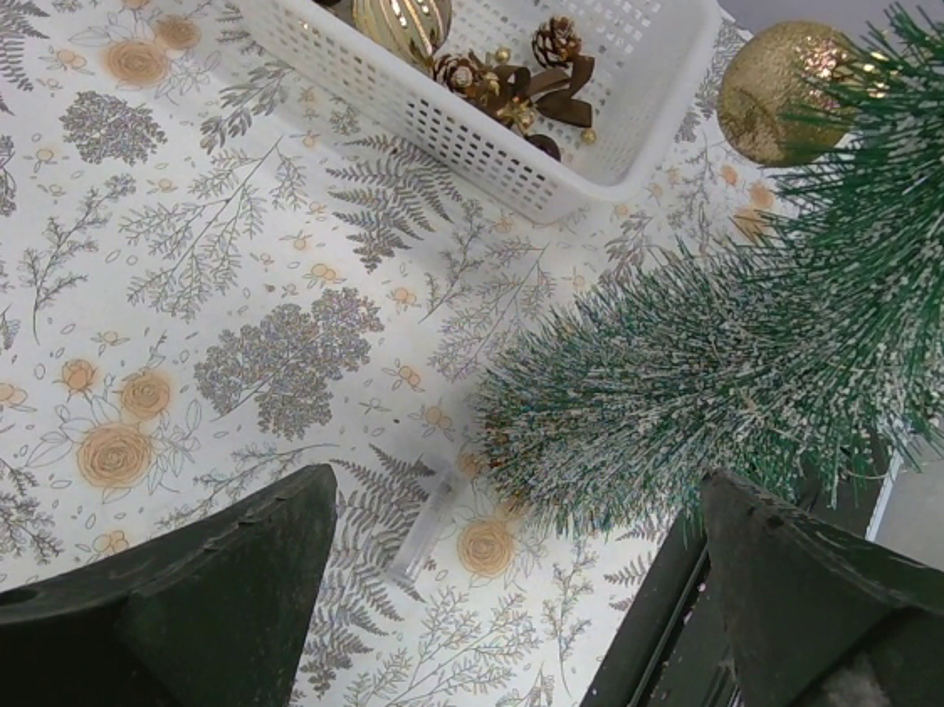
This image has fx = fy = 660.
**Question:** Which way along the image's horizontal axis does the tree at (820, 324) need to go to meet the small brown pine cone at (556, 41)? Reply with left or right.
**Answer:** left

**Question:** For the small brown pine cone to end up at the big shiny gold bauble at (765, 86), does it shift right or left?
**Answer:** right

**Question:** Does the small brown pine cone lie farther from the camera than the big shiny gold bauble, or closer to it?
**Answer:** farther

